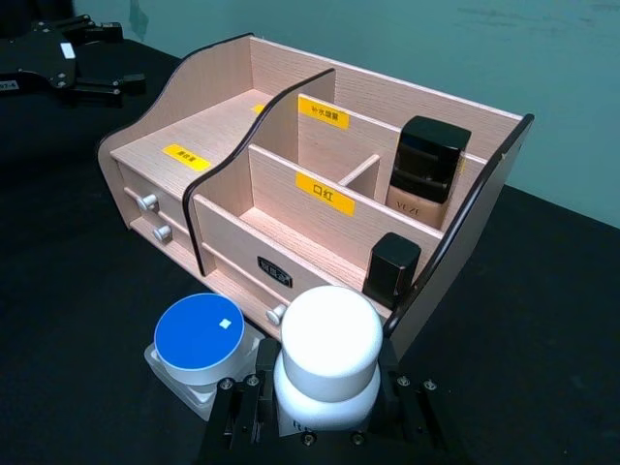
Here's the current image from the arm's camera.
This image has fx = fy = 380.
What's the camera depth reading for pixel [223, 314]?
around 0.237 m
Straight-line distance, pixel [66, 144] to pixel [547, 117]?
around 0.559 m
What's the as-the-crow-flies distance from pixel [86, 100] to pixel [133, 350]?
around 0.224 m
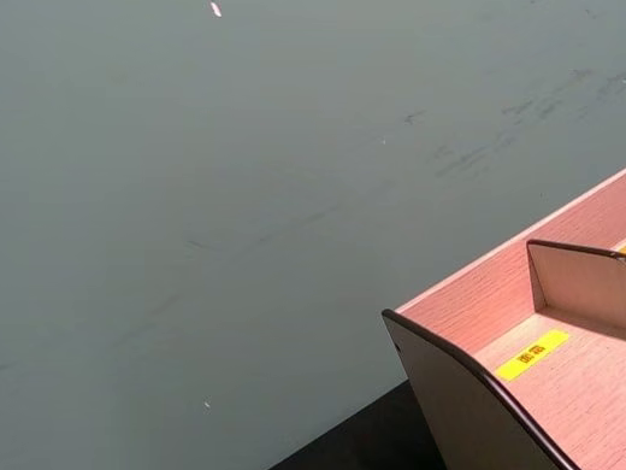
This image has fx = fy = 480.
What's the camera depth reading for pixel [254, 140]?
around 0.370 m
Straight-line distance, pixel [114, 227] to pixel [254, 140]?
around 0.122 m
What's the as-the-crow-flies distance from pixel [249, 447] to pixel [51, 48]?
around 0.345 m
